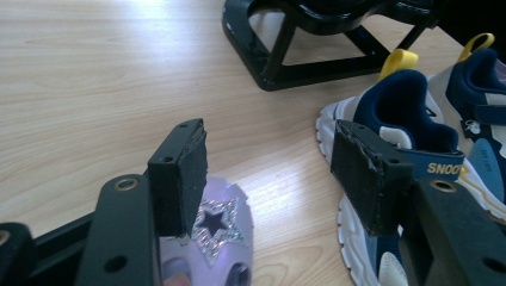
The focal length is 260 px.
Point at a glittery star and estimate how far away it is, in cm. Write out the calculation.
Position in the image: (213, 210)
Edges: (192, 236), (236, 227)
Size in the image = sqrt((236 - 192)^2 + (236 - 227)^2) = 45 px
Actual size: about 2.9 cm
Depth = focal length * actual size / size in the image = 260 * 2.9 / 45 = 16.8 cm
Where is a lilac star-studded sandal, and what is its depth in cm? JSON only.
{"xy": [213, 259], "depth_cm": 14.6}
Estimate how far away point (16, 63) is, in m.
0.25
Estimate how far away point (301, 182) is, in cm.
25.6
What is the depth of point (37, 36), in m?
0.28
